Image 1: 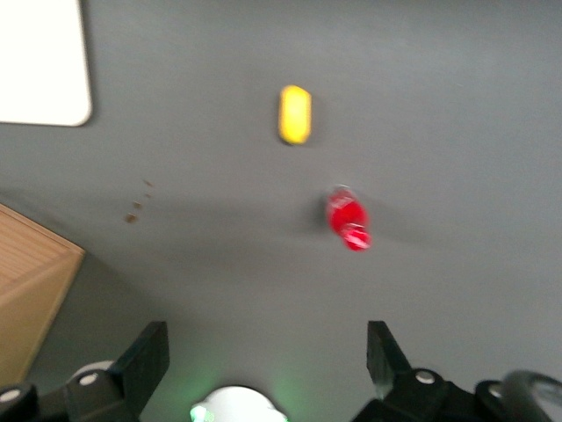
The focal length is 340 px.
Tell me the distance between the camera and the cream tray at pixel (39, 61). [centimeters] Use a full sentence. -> The cream tray at pixel (39, 61) has a depth from the camera of 51.2 cm.
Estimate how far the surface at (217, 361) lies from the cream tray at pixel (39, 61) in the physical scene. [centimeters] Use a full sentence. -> The cream tray at pixel (39, 61) and the surface at (217, 361) sit about 59.3 cm from each other.
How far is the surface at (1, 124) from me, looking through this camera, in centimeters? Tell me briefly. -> The scene depth at the surface at (1, 124) is 54.1 cm.
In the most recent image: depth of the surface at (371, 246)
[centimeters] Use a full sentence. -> The estimated depth of the surface at (371, 246) from the camera is 58.2 cm.
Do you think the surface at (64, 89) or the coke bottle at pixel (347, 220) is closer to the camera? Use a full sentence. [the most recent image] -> Looking at the surface at (64, 89) and the coke bottle at pixel (347, 220), what sits nearer the lens is the coke bottle at pixel (347, 220).
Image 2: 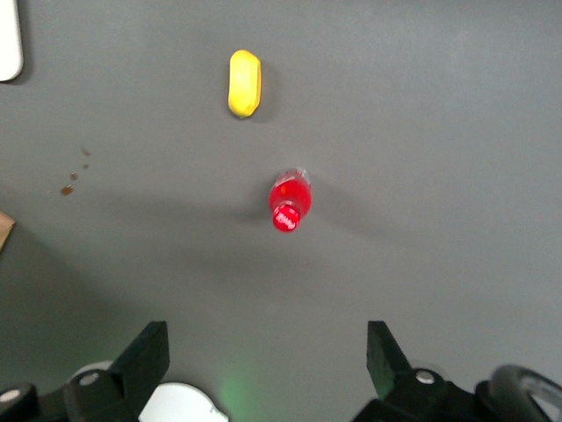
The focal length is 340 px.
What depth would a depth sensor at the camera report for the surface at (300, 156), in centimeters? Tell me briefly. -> The surface at (300, 156) sits 49.8 cm from the camera.
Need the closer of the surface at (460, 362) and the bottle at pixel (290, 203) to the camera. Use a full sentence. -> Measured from the camera, the closer of the surface at (460, 362) and the bottle at pixel (290, 203) is the bottle at pixel (290, 203).
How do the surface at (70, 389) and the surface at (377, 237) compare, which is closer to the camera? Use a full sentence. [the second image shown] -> When the surface at (70, 389) and the surface at (377, 237) are compared by distance to the camera, the closer is the surface at (70, 389).
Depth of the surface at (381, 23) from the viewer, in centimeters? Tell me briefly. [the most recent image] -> The surface at (381, 23) sits 44.6 cm from the camera.
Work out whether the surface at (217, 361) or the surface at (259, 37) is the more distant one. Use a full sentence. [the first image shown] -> Depth comparison of the surface at (217, 361) and the surface at (259, 37): the farther is the surface at (217, 361).
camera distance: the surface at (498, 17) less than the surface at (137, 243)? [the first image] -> Yes
